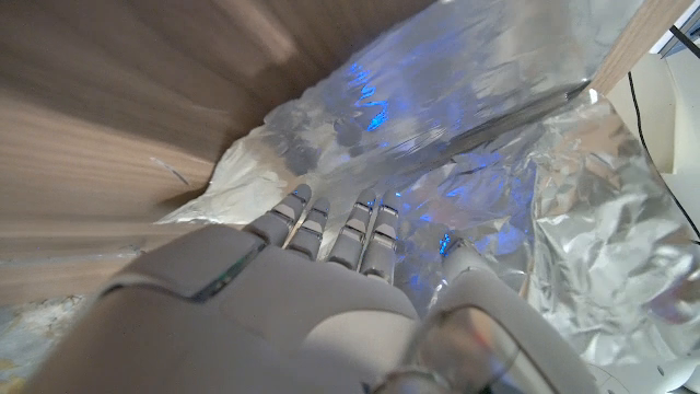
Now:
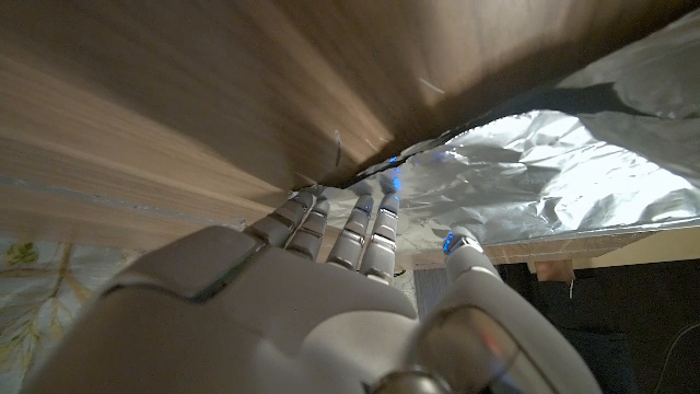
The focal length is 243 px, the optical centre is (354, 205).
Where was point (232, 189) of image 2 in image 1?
[89, 225]
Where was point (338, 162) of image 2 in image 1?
[183, 179]
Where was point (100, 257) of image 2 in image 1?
out of view
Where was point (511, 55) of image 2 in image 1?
[256, 75]
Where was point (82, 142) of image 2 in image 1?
out of view
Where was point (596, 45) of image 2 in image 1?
[324, 58]
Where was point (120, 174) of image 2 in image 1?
out of view
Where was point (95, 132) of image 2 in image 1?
out of view
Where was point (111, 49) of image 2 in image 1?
out of view
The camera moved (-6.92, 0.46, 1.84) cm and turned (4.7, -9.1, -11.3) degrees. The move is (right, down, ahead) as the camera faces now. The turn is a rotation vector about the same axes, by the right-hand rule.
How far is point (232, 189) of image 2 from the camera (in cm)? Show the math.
Match in image 1: (89, 225)
Lens distortion: small
Corrected for the turn = (89, 225) rotated by (-4.7, 9.1, 11.3) degrees = (160, 199)
Disparity in x = 160 − 232 = -72 px
Pixels from centre = 160 − 354 = -194 px
Depth = (focal length × move right − pixels from centre × move ahead) / disparity = (243 × (-6.92) − (-194) × 1.84) / (-72) = (-1681.56 − (-356.96)) / (-72) = -1324.6 / (-72) = 18.4 cm
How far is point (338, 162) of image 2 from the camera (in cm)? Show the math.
Match in image 1: (183, 179)
Lens distortion: small
Corrected for the turn = (183, 179) rotated by (-4.7, 9.1, 11.3) degrees = (242, 174)
Disparity in x = 242 − 338 = -96 px
Pixels from centre = 242 − 354 = -112 px
Depth = (focal length × move right − pixels from centre × move ahead) / disparity = (243 × (-6.92) − (-112) × 1.84) / (-96) = (-1681.56 − (-206.08)) / (-96) = -1475.48 / (-96) = 15.4 cm
